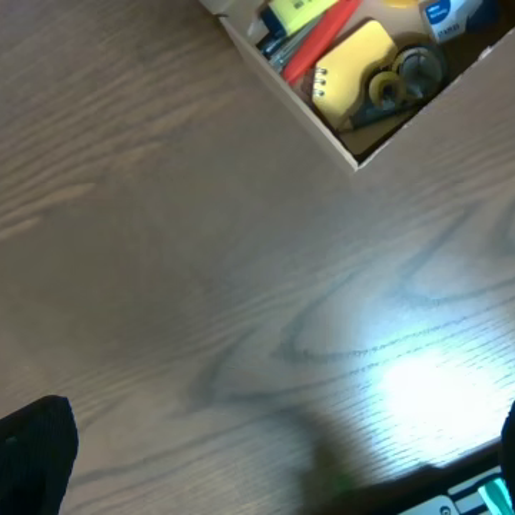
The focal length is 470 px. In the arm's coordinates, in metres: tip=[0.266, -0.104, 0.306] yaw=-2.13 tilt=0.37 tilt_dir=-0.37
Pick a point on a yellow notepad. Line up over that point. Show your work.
Yellow notepad: at (368, 50)
Where the gripper would land: (308, 264)
Gap right in the picture ≈ 0.045 m
Gap up in the picture ≈ 0.175 m
Picture right, in the arm's axes = (cos(yaw), sin(yaw)) = (cos(-2.13), sin(-2.13)) = (-0.531, -0.848)
Picture up, in the arm's axes = (-sin(yaw), cos(yaw)) = (0.848, -0.531)
Move = gap right × picture right + gap up × picture up = 0.045 × (-0.531, -0.848) + 0.175 × (0.848, -0.531) = (0.125, -0.131) m
New position = tip + move = (0.266, -0.104) + (0.125, -0.131) = (0.391, -0.235) m
Distance to move = √(0.125² + (-0.131)²) = 0.181 m
Lined up before the move (within 0.02 m)? 0.181 ≥ 0.02, so no
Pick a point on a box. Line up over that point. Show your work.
Box: at (352, 148)
Where the gripper would land: (308, 264)
Gap right in the picture ≈ 0.034 m
Gap up in the picture ≈ 0.098 m
Picture right, in the arm's axes = (cos(yaw), sin(yaw)) = (cos(-2.13), sin(-2.13)) = (-0.531, -0.848)
Picture up, in the arm's axes = (-sin(yaw), cos(yaw)) = (0.848, -0.531)
Move = gap right × picture right + gap up × picture up = 0.034 × (-0.531, -0.848) + 0.098 × (0.848, -0.531) = (0.065, -0.081) m
New position = tip + move = (0.266, -0.104) + (0.065, -0.081) = (0.331, -0.185) m
Distance to move = √(0.065² + (-0.081)²) = 0.104 m
Lined up before the move (within 0.02 m)? 0.104 ≥ 0.02, so no
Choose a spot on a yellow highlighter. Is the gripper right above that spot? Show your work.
Yellow highlighter: at (288, 22)
Where the gripper would land: (308, 264)
Gap right in the picture ≈ -0.019 m
Gap up in the picture ≈ 0.196 m
Picture right, in the arm's axes = (cos(yaw), sin(yaw)) = (cos(-2.13), sin(-2.13)) = (-0.531, -0.848)
Picture up, in the arm's axes = (-sin(yaw), cos(yaw)) = (0.848, -0.531)
Move = gap right × picture right + gap up × picture up = -0.019 × (-0.531, -0.848) + 0.196 × (0.848, -0.531) = (0.176, -0.088) m
New position = tip + move = (0.266, -0.104) + (0.176, -0.088) = (0.442, -0.192) m
Distance to move = √(0.176² + (-0.088)²) = 0.197 m
Lined up (within 0.02 m)? 0.197 ≥ 0.02, so no
